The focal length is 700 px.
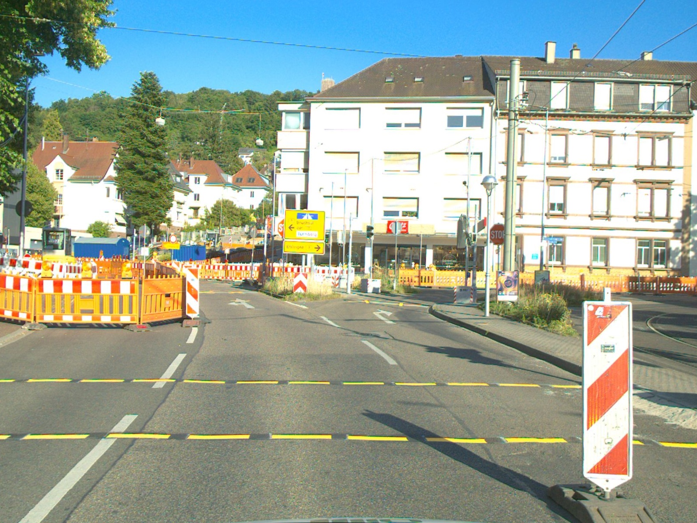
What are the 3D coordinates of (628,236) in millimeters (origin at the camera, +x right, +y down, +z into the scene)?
(18980, -1647, 48165)

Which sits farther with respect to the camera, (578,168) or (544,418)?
(578,168)

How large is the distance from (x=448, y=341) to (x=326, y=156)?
37.3m

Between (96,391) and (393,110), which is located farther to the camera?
(393,110)

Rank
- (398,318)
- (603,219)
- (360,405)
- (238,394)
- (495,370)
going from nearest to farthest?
(360,405) < (238,394) < (495,370) < (398,318) < (603,219)

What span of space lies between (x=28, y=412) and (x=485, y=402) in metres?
4.78

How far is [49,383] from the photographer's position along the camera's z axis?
8.47 metres

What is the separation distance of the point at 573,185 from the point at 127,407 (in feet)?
148

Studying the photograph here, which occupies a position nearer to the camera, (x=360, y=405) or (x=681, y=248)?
(x=360, y=405)

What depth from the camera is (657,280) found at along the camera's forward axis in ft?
138

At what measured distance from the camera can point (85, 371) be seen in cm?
932

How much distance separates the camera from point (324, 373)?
9.68 meters

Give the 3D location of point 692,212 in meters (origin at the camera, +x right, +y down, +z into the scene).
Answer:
(23.25, -3.16, 48.22)

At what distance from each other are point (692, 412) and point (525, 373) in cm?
289

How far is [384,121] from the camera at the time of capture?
49.2m

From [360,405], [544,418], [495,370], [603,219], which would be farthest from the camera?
[603,219]

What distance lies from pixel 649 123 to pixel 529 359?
41880 millimetres

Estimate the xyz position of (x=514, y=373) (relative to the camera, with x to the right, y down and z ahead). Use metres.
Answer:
(2.37, 1.52, 10.12)

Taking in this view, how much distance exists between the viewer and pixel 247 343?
42.0 feet

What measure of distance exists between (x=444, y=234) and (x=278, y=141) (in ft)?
45.0

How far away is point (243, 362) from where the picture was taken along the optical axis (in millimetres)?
10571

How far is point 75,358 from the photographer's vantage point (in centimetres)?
1054

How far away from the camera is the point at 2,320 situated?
50.9ft
